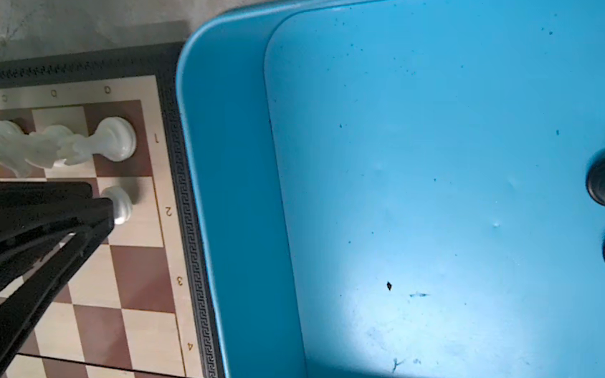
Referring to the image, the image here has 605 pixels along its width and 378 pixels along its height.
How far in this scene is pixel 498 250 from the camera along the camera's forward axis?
179mm

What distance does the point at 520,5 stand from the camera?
0.499 ft

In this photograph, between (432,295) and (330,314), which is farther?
(330,314)

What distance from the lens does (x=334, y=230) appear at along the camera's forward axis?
0.20m

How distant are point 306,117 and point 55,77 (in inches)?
4.69

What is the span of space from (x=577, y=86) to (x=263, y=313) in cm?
13.8

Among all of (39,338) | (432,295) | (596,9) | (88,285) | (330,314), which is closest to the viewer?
(596,9)

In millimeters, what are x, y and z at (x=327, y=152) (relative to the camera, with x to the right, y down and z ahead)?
(12, -14, 197)

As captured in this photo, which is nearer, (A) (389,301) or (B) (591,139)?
(B) (591,139)

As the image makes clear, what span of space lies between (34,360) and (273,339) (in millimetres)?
162

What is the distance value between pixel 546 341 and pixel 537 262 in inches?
1.21

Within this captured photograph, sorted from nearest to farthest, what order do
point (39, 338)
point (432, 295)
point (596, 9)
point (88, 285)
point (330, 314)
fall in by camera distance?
point (596, 9) < point (432, 295) < point (330, 314) < point (88, 285) < point (39, 338)

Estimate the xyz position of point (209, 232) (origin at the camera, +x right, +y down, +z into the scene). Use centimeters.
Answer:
(-2.8, 1.2, 16.1)

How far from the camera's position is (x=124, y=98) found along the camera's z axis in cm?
21.8

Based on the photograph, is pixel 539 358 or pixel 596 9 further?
pixel 539 358

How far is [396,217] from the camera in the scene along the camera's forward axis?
19.2 cm

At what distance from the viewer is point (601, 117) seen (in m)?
0.15

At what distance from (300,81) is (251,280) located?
0.245ft

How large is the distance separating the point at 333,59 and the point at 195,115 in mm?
60

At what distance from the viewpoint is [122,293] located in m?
0.25

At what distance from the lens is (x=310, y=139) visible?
0.651 ft

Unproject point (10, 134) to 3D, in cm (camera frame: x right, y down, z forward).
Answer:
(-13.3, -2.5, 24.3)

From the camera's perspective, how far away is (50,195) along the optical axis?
0.645 feet
